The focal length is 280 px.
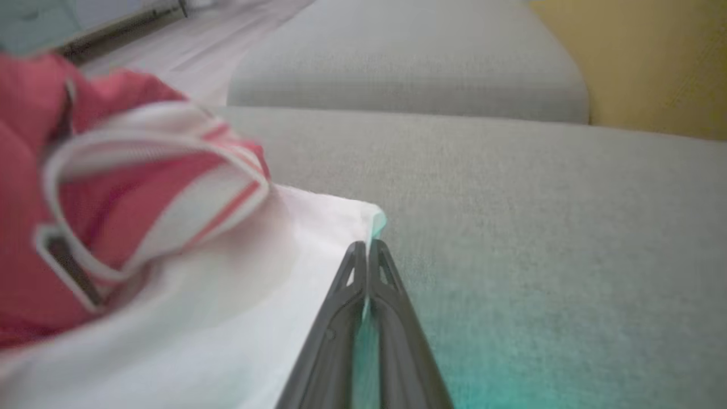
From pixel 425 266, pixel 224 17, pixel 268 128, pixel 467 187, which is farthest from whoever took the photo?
pixel 224 17

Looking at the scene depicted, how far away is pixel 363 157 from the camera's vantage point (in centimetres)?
15.8

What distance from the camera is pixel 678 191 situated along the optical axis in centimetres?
13.1

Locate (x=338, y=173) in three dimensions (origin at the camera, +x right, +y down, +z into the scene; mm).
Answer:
(-14, -29, 149)

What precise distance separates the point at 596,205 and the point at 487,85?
0.225 meters

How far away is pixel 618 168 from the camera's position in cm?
14.3

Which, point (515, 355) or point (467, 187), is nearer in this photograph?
point (515, 355)

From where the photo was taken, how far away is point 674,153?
6.02 inches

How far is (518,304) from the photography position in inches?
3.80

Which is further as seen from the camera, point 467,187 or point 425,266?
point 467,187

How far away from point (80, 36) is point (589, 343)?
8.680ft

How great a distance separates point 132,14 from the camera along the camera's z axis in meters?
1.852

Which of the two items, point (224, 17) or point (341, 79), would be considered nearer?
point (341, 79)

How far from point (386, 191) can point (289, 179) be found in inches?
2.04

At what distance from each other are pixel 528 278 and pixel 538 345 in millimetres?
25

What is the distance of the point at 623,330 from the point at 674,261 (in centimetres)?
4.4

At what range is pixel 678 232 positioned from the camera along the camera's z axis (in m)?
0.113

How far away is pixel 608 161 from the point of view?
14.9 centimetres

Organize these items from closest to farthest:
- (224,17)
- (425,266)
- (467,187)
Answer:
1. (425,266)
2. (467,187)
3. (224,17)

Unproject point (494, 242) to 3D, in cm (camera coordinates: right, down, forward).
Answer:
(5.3, 0.6, 11.4)

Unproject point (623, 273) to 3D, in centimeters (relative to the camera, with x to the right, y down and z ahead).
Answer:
(9.7, 1.7, 10.2)

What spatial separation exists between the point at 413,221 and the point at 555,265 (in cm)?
5.7

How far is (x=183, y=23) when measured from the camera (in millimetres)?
1773
